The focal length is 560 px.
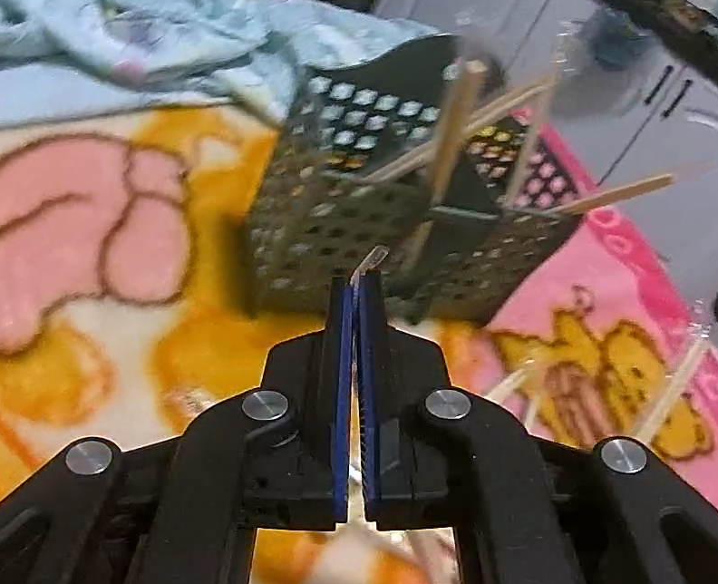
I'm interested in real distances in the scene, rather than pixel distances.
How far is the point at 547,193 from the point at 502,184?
0.037 metres

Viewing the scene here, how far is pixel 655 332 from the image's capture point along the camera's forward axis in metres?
0.487

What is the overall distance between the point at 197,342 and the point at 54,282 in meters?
0.081

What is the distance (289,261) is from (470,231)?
100mm

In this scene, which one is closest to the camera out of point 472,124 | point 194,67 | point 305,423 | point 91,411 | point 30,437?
point 305,423

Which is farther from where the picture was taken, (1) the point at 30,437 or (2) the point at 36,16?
(2) the point at 36,16

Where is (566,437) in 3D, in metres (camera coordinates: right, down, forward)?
(0.138, 0.104, 0.353)

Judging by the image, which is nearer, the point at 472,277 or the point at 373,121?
the point at 373,121

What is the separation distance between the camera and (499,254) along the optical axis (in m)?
0.329

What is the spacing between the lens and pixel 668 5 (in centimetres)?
138.6

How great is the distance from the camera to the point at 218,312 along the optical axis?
0.301 meters

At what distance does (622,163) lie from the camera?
1411mm

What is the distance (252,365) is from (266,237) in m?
0.071

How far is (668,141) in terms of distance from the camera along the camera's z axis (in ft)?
4.301

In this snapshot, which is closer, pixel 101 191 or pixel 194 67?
pixel 101 191

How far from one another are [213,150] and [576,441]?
32.5cm

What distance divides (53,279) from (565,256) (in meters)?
0.424

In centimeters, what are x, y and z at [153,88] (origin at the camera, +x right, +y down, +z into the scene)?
(-15.6, -14.9, 38.2)

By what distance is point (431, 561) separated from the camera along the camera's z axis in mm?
258

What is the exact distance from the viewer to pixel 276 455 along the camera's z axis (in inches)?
3.09

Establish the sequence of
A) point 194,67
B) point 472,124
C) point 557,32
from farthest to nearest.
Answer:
point 557,32 > point 194,67 > point 472,124

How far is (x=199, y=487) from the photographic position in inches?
2.67

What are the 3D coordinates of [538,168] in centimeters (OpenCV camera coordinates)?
(12.0, -7.8, 35.0)
